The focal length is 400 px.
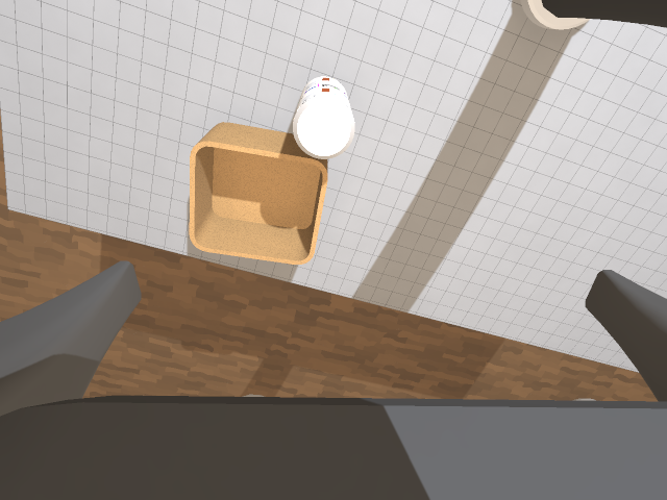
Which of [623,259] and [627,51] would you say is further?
[623,259]

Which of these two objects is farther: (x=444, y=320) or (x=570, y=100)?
(x=444, y=320)

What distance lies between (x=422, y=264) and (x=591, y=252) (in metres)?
0.235

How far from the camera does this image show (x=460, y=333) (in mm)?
1814

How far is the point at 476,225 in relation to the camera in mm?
537

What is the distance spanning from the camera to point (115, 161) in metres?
0.485

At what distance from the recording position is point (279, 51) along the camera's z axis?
42.9 cm

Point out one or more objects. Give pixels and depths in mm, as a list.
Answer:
- bin [255,195]: 506 mm
- can [323,119]: 334 mm

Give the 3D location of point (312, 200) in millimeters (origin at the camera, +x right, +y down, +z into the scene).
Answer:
(-27, -63, 511)

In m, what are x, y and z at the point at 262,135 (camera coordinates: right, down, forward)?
(-0.078, -0.125, 0.441)

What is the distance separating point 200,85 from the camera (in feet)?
1.457

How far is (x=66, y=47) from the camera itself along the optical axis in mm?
423

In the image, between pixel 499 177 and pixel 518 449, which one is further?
pixel 499 177

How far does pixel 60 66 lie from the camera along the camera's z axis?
0.432 meters

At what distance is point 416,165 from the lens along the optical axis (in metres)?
0.494

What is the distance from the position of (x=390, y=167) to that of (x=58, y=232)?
1516mm

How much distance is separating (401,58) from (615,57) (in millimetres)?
233

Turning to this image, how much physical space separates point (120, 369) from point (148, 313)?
15.39 inches
